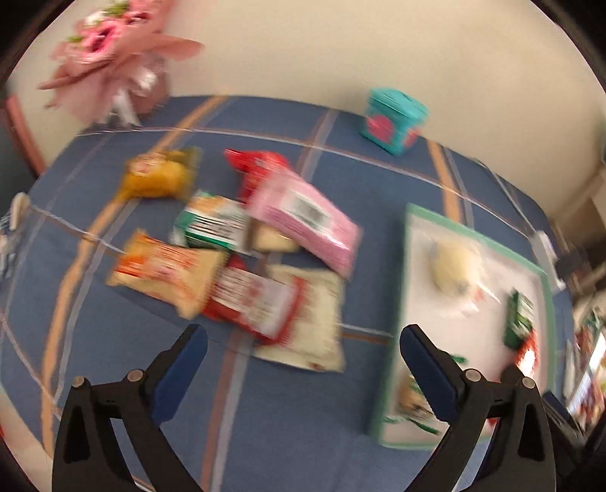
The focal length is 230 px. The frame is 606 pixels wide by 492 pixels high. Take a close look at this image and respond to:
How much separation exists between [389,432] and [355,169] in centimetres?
29.3

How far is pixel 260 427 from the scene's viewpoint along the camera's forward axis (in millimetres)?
145

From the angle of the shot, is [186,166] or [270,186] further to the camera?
[186,166]

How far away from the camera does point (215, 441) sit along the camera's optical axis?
133 mm

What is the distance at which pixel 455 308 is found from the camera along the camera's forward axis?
203mm

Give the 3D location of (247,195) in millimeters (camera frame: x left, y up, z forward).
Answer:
(50, 60, 205)

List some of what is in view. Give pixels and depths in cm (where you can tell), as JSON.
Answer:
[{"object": "pink bouquet", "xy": [113, 56]}, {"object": "pink packet", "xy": [303, 222], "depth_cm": 17.1}]

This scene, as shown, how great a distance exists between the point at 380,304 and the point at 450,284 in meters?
0.069

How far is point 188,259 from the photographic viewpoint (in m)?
0.171

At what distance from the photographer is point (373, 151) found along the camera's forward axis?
307 mm

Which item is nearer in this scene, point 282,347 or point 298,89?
point 282,347

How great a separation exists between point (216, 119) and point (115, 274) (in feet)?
0.972

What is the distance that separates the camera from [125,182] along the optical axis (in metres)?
0.201

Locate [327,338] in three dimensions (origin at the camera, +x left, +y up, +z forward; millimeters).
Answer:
(-19, -59, 168)

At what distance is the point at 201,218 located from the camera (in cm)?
19.7

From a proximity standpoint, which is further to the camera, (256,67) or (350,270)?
(256,67)

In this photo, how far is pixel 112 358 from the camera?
5.80 inches

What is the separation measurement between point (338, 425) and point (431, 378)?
0.388 feet
